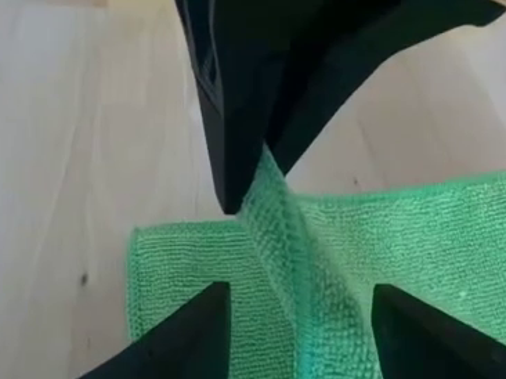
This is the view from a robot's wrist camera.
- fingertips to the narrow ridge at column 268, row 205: 0.03 m
